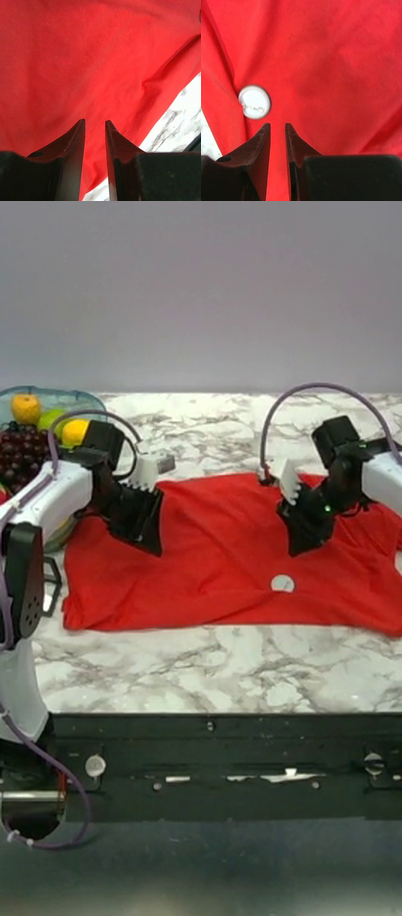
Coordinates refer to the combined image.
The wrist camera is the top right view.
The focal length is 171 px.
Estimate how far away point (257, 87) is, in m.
0.201
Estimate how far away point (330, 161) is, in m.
0.033
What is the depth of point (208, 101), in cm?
21.8
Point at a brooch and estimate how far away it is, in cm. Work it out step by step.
Position in the image: (254, 102)
Endpoints: (249, 85), (261, 118)
Apparent span = √((261 − 249)² + (118 − 85)²) = 35 px
True span ≈ 4.2 cm
Depth = focal length × true span / apparent span = 171 × 4.2 / 35 = 20.5 cm
